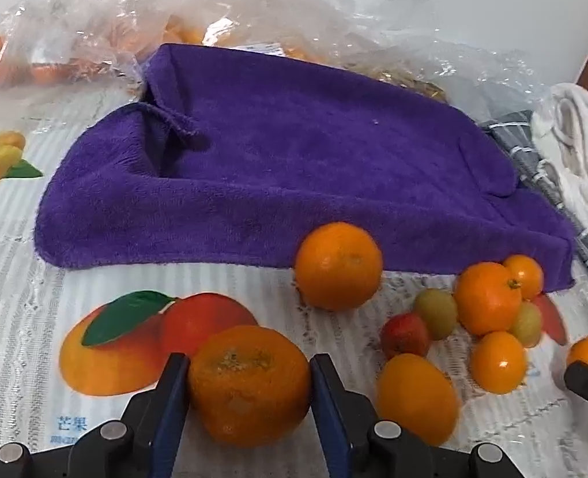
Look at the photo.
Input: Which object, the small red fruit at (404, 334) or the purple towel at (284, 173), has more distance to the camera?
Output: The purple towel.
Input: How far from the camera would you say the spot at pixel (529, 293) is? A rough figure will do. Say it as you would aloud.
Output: One hundred ninety-eight millimetres.
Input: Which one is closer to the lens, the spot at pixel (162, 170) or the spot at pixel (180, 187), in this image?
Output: The spot at pixel (180, 187).
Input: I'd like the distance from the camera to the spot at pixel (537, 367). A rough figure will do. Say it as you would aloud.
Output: One hundred eighty millimetres.
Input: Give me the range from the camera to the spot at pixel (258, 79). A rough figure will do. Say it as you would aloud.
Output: Two hundred ninety-four millimetres.
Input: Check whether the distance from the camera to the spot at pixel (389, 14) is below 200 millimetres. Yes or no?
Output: No.
